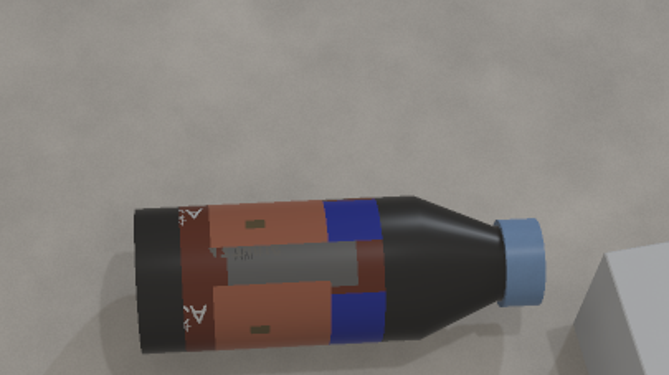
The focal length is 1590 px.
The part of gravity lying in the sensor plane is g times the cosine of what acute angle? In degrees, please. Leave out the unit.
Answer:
60
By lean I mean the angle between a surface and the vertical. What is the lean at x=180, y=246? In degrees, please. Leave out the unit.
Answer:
88
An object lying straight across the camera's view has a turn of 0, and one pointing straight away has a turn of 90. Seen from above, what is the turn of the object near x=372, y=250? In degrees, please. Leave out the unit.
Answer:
5
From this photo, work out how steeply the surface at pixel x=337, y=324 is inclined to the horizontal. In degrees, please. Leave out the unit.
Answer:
73
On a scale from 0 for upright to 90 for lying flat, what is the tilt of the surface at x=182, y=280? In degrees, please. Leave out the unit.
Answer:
63
